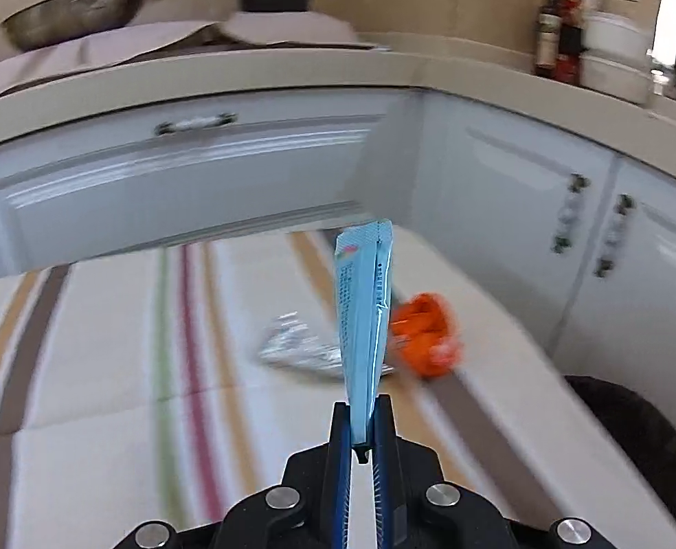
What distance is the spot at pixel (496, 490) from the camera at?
~18.4 cm.
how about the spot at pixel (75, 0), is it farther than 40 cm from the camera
Yes.
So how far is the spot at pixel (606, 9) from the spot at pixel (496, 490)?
~116.7 cm.
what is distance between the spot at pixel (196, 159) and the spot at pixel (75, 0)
~38.9 cm.
